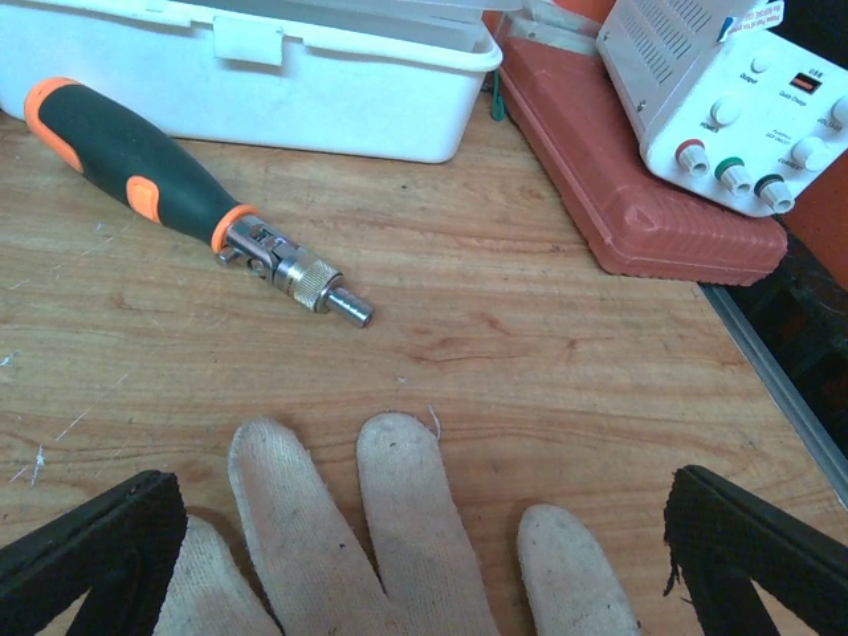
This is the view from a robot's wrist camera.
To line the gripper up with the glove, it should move 29 mm left and 63 mm down.
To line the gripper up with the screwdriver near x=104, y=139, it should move 140 mm left and 41 mm up.
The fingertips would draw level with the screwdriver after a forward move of 158 mm.
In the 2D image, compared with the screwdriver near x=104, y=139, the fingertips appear lower.
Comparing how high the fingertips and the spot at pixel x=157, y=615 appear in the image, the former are higher.
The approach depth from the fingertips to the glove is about 25 mm.
